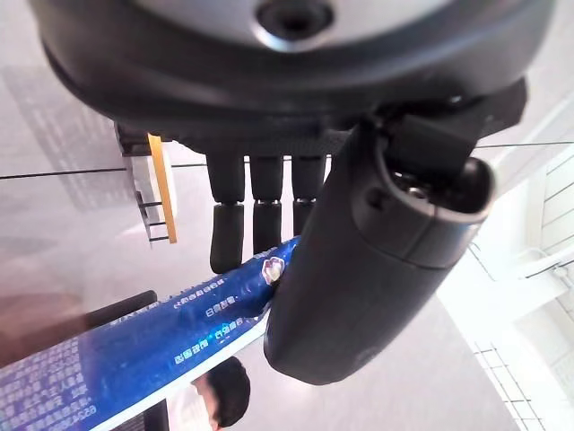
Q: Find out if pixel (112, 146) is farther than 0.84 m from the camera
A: No.
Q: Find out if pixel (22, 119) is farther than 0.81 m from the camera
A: No.
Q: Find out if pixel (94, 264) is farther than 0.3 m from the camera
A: Yes.
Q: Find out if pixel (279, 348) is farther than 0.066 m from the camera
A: Yes.
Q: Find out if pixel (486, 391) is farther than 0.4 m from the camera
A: Yes.
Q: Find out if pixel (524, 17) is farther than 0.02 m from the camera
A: Yes.
